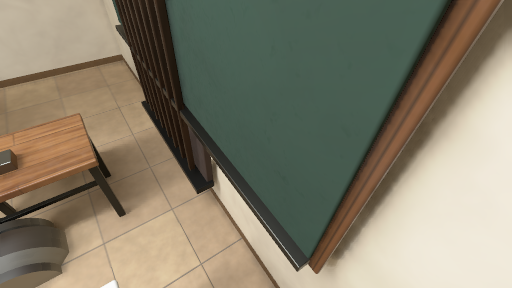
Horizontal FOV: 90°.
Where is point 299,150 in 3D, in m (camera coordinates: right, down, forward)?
(0.134, 0.020, 0.796)

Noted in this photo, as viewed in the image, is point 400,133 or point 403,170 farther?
point 403,170

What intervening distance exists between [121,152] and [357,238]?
2720 mm

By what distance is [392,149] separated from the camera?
1.802 ft

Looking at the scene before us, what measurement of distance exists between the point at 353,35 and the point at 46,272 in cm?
250.5

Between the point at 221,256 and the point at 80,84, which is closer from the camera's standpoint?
the point at 221,256

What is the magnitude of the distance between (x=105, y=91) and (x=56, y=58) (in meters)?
0.91

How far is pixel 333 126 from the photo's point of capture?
634 millimetres

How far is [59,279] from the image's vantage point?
6.477ft

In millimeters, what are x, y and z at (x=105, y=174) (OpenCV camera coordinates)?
(-1515, 307, 2598)

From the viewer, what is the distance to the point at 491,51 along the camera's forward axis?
43.4 centimetres

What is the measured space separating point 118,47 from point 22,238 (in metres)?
3.20

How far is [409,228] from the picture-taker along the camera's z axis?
718 mm

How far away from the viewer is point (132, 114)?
10.976 ft

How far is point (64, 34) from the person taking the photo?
11.895ft

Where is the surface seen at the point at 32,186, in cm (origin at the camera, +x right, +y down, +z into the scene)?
(-143.7, 27.3, 166.0)

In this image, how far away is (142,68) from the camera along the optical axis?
2.15 meters

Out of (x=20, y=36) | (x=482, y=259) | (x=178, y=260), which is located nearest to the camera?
(x=482, y=259)

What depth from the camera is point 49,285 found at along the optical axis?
194.3 cm

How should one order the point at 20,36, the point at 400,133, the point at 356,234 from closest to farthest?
1. the point at 400,133
2. the point at 356,234
3. the point at 20,36

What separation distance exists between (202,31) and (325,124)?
2.251 ft

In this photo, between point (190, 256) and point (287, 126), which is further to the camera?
point (190, 256)

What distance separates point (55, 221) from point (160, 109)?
1.36m
